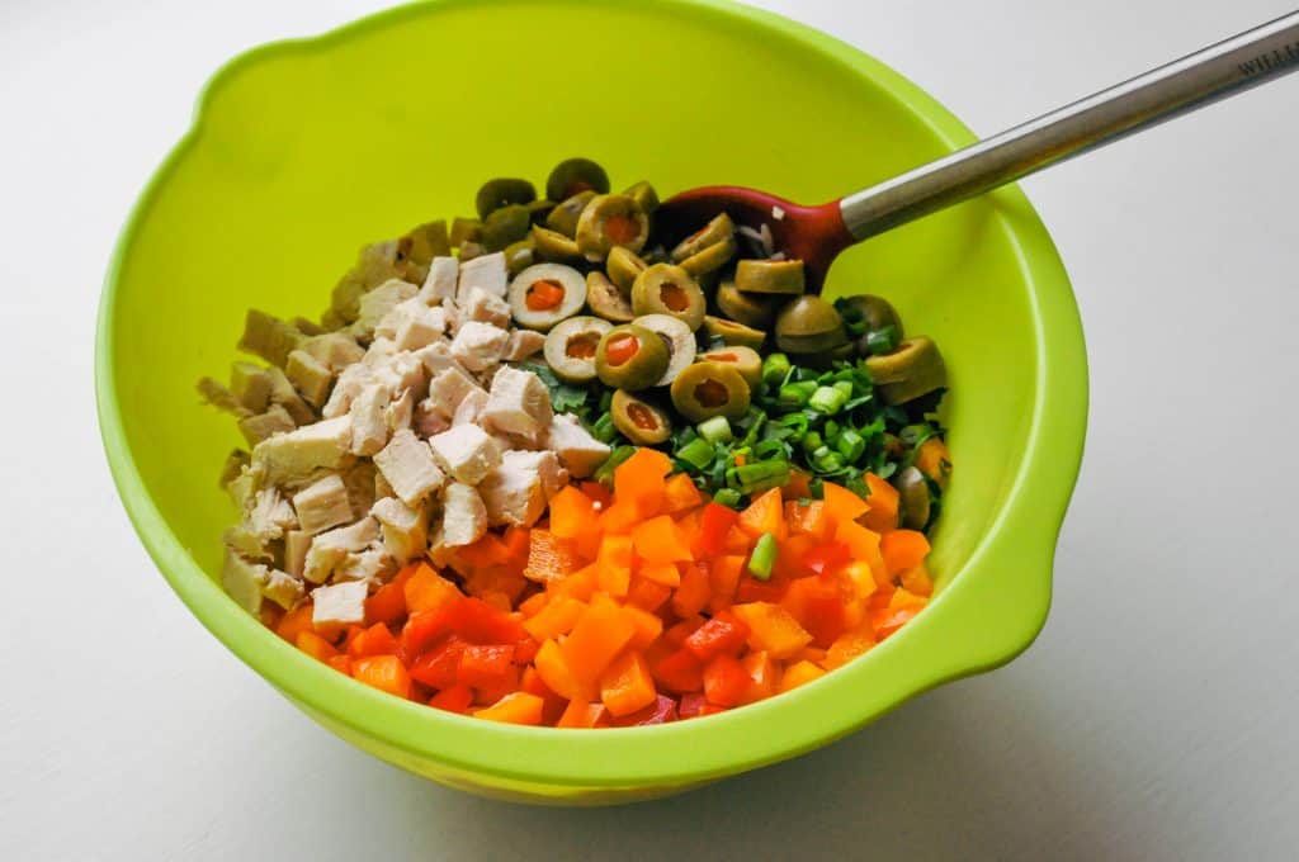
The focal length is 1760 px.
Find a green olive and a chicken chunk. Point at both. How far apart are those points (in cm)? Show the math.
Green olive: at (709, 392), depth ≈ 43.6 cm
Chicken chunk: at (410, 468), depth ≈ 41.7 cm
Gap across the image ≈ 7.4 cm
Depth gap = 43.6 - 41.7 = 1.9 cm
Distance = √(gap across the image² + depth gap²) = √(7.4² + 1.9²) = 7.6 cm
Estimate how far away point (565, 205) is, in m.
0.474
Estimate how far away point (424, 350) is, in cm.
43.6
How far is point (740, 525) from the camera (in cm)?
41.4
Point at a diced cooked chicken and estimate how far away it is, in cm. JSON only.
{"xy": [305, 450], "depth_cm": 42.0}
